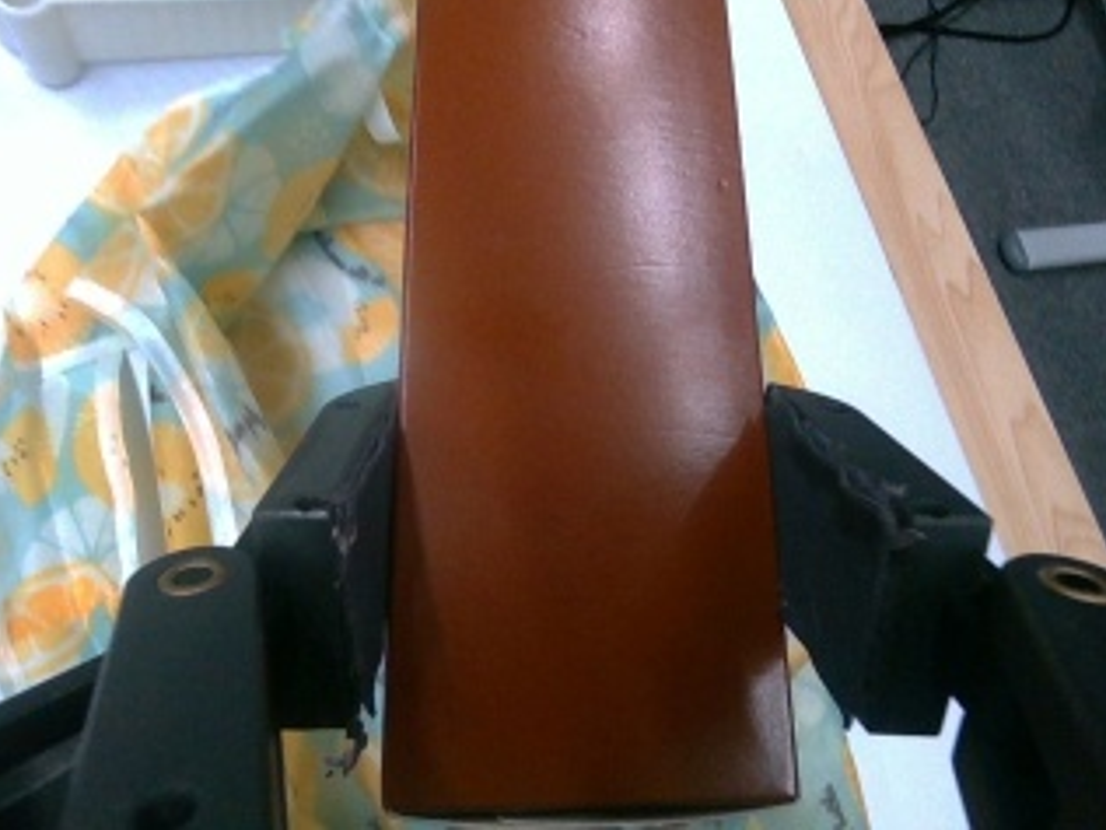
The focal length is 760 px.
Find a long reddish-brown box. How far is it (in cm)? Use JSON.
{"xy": [593, 691], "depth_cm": 7.8}
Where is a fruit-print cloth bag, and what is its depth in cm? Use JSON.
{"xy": [103, 460], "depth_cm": 23.3}
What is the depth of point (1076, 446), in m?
1.23
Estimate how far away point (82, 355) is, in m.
0.25
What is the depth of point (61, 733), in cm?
6.3
